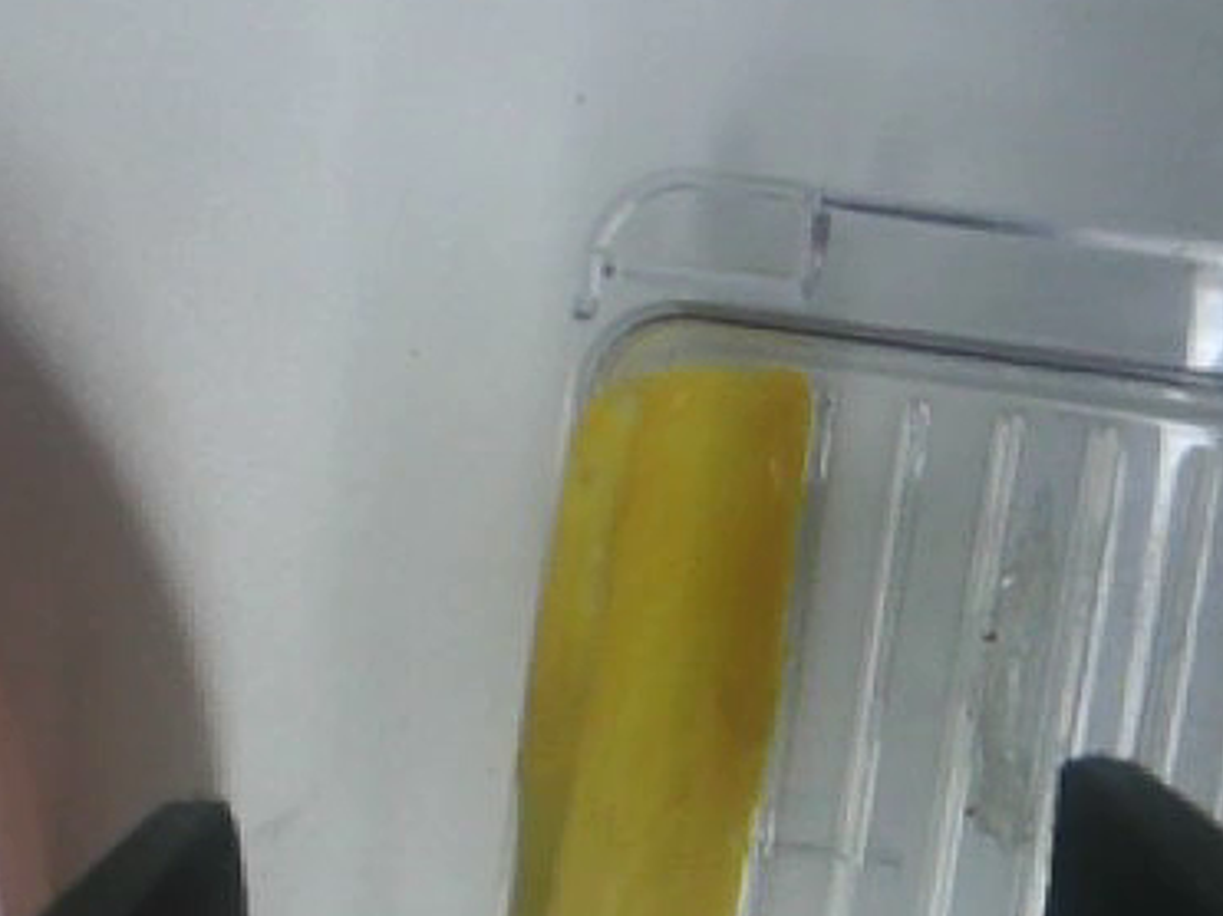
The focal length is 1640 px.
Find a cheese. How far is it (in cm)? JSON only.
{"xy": [651, 696], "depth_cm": 18.6}
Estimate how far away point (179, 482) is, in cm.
19.6
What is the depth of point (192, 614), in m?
0.198
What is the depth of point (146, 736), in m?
0.200
